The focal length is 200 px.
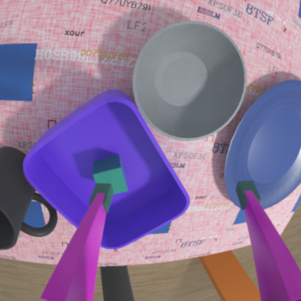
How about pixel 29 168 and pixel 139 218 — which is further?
pixel 139 218

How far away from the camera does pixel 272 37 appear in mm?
209

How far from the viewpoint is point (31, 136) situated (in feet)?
0.68

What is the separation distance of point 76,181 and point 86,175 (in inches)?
0.65

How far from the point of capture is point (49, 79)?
18.6cm

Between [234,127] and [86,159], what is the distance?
19.7cm

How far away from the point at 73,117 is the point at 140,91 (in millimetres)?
68

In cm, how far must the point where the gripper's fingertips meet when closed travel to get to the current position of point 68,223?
21.9

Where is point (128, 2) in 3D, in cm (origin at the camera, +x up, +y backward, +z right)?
(15.3, -16.8, -2.7)

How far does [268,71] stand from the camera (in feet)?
0.76

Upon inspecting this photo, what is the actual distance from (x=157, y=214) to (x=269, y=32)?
0.959 feet

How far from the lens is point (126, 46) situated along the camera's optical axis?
18.9 cm

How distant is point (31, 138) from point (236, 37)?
0.27m

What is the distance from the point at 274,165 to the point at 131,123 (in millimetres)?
258

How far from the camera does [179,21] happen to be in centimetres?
18.6

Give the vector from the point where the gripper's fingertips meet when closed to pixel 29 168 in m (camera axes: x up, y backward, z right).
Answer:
(0.005, -0.059, -0.136)

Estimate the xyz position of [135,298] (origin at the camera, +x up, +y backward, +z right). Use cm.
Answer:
(-149.3, -163.8, -20.3)

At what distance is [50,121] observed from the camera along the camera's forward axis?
0.20 meters

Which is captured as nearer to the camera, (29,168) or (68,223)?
(29,168)

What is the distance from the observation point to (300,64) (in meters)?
0.23

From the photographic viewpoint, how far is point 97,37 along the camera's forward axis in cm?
17.9

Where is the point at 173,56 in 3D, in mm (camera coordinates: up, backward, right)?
(101, -199, 23)
